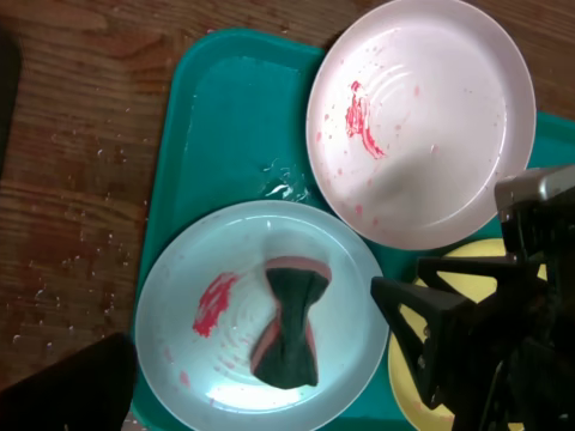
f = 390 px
Camera-to-sponge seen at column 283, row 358 range in centimetres?
Answer:
28.0 cm.
Camera-to-teal tray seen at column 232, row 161 range in centimetres?
Answer:
28.9 cm.
In the left-right direction, how far is the sponge from the fingers in centimetres?
Answer:
Left 3.0 cm.
Find the gripper-frame vertical offset from the pointing axis to the sponge. Give it in centimetres.
Answer:
Down 14.3 cm.
Is the target, the teal tray, left or right of where the fingers are?
Answer:
Left.
